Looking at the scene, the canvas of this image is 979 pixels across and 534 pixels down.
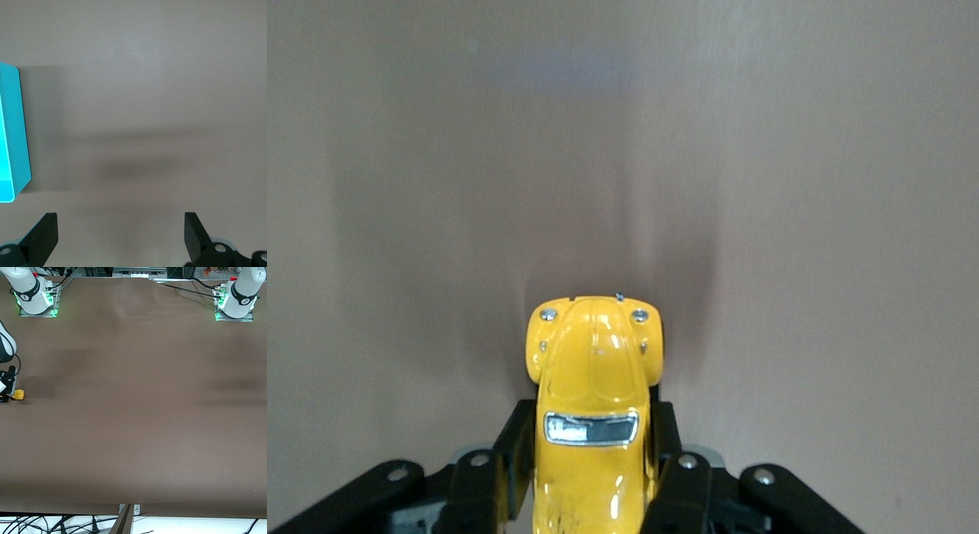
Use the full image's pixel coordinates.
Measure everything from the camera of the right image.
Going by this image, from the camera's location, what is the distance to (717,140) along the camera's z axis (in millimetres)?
150

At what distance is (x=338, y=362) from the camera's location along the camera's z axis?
160mm

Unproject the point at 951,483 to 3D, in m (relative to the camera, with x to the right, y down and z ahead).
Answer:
(0.126, 0.083, 0.165)

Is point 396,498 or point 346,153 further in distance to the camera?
point 346,153

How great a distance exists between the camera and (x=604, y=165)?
0.494ft

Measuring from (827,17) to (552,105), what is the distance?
98 millimetres

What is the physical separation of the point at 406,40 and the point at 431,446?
0.147 metres

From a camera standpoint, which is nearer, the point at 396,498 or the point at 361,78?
the point at 396,498

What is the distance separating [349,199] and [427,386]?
0.242ft

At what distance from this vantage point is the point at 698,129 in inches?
5.87

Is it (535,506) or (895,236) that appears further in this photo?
(895,236)

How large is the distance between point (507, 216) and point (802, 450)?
0.141 meters

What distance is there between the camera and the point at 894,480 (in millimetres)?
165

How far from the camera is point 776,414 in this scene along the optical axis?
162mm

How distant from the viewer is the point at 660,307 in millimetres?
157

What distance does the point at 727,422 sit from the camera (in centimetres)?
16.2

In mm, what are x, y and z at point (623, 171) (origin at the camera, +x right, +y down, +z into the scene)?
(-1, -34, 151)
